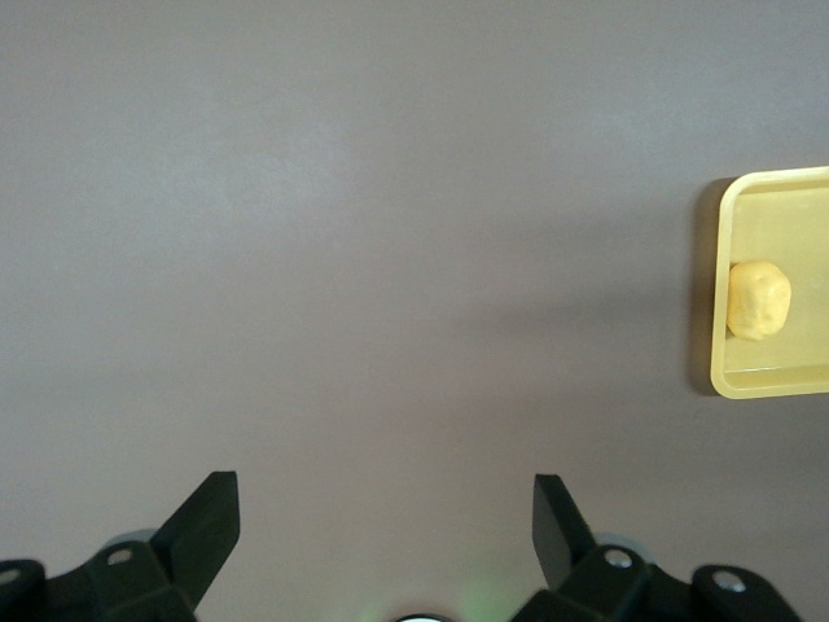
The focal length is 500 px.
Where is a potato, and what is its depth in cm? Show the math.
Location: (758, 298)
Opposite edges: (759, 261), (759, 340)
Size in pixels = 340 − 261 = 79 px
Physical size ≈ 8.9 cm
Depth = focal length × physical size ÷ size in pixels = 500 × 8.9 ÷ 79 = 56.3 cm
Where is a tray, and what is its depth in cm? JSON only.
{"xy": [777, 209], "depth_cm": 56.5}
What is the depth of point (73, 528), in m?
0.65
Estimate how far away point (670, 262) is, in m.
0.57
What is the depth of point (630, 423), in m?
0.61
